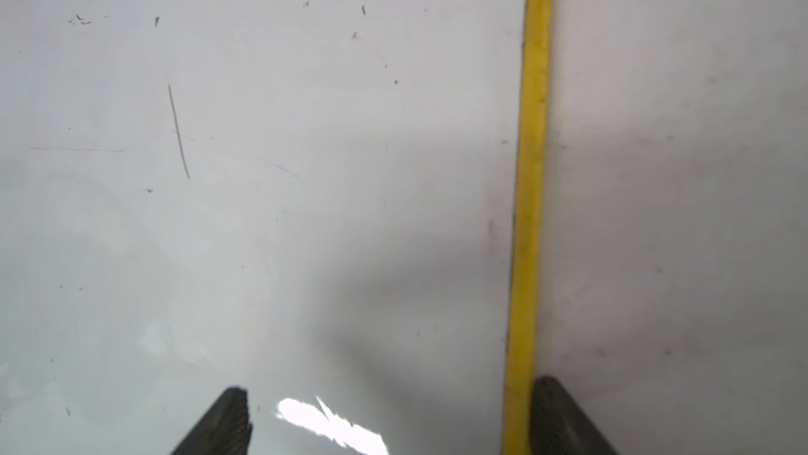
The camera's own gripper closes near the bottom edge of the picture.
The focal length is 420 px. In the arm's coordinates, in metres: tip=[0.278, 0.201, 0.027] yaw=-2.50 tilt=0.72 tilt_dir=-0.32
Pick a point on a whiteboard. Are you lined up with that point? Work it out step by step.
Whiteboard: pixel (229, 159)
Going straight down, the gripper lands at: (414, 391)
Gap right in the image ≈ -0.066 m
Gap up in the image ≈ 0.063 m
Image right, in the arm's axes = (cos(yaw), sin(yaw)) = (cos(-2.50), sin(-2.50)) = (-0.801, -0.598)
Image up, in the arm's axes = (-sin(yaw), cos(yaw)) = (0.598, -0.801)
Move = gap right × image right + gap up × image up = -0.066 × (-0.801, -0.598) + 0.063 × (0.598, -0.801) = (0.091, -0.011) m
Goal = tip + move = (0.278, 0.201) + (0.091, -0.011) = (0.369, 0.190) m
Length of the move = √(0.091² + (-0.011)²) = 0.092 m
Lined up (within 0.02 m)? 0.092 ≥ 0.02, so no
